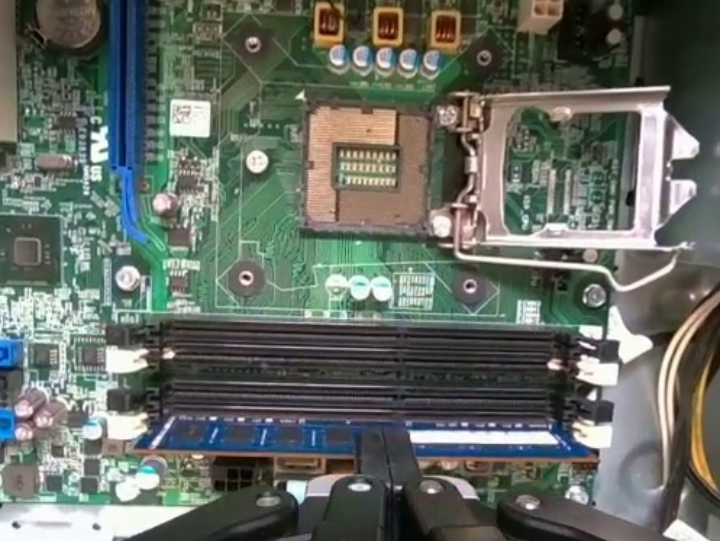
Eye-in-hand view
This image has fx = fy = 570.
(1) In this picture, how far from the camera is the open metal processor socket seen at [370, 168]?
Solution: approximately 0.189 m
(2) Is distance camera to pixel [32, 221] smaller than 0.4 m?
Solution: yes
(3) Range to the white end latches seen at [125, 427]?
Solution: approximately 0.173 m
(4) The white end latches seen at [125, 427] from the open metal processor socket seen at [370, 168], distance?
Solution: approximately 0.113 m
(5) Tell me the distance between pixel [277, 68] and pixel [632, 9].
Solution: approximately 0.120 m
